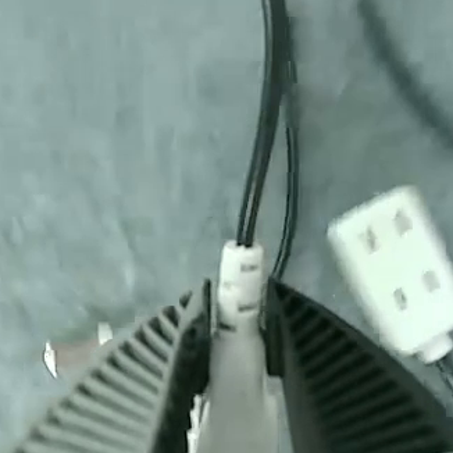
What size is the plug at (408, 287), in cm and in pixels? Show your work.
Real size ≈ 5.7 cm
Edges: (364, 203), (444, 354)
Size in the image = √((444 − 364)² + (354 − 203)²) = 171 px
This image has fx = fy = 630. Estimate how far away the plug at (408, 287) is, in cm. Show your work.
Distance from the camera = focal length × real size / size in the image = 630 × 5.7 / 171 = 21.0 cm
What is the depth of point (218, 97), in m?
0.224
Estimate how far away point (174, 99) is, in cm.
22.2
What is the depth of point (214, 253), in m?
0.219
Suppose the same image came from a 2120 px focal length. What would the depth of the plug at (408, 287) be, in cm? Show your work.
Distance from the camera = focal length × real size / size in the image = 2120 × 5.7 / 171 = 70.7 cm
